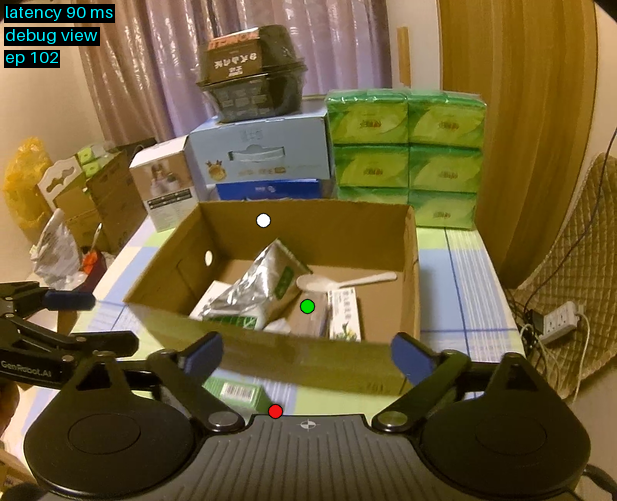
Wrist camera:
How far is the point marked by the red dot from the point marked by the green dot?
~16.2 centimeters
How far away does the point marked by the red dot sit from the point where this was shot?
~30.6 centimeters
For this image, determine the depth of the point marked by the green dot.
~41.9 centimeters
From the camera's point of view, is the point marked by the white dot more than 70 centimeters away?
No
